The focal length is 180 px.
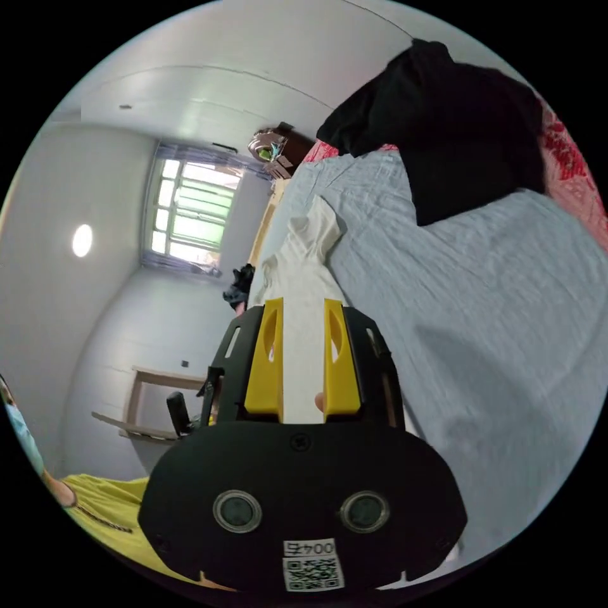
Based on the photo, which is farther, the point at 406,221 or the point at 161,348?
the point at 161,348

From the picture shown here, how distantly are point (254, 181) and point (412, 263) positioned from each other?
4.55m

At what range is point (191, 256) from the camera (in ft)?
13.70

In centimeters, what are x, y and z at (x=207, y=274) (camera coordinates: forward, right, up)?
(451.5, -275.8, 99.7)

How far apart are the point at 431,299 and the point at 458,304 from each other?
3.7 cm

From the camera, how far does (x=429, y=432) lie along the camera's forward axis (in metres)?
0.15

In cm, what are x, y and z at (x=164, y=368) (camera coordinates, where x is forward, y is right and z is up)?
(253.3, -257.9, -107.9)

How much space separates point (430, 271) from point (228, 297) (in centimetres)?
322.0

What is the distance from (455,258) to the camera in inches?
6.50

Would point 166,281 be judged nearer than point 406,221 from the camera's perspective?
No

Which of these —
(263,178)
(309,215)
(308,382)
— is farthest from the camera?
(263,178)

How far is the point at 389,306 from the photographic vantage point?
0.808ft

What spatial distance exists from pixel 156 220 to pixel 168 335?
9.793 ft

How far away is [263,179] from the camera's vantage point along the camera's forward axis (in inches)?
135.59

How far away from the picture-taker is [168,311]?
131.00 inches

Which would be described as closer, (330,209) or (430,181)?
(430,181)

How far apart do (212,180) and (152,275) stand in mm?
2892

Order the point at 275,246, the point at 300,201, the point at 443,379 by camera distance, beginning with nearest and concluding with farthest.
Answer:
1. the point at 443,379
2. the point at 300,201
3. the point at 275,246

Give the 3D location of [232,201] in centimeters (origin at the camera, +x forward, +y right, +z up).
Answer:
(361.7, -176.3, 260.7)

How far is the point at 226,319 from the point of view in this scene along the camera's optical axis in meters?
3.89

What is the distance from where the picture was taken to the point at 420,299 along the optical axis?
20.5cm

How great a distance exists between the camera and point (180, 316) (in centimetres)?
341.0

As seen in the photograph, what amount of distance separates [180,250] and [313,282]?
5.12 meters
